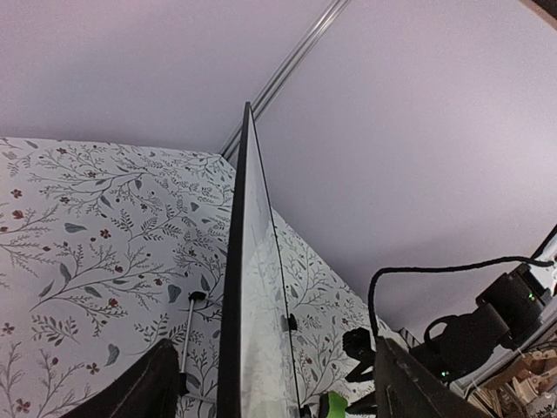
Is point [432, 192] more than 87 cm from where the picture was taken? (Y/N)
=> N
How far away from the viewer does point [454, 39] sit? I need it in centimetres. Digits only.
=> 58.7
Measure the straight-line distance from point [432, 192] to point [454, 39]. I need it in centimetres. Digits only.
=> 40.8
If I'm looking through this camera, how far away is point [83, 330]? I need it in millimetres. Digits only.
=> 242
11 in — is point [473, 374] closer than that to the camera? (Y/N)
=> N
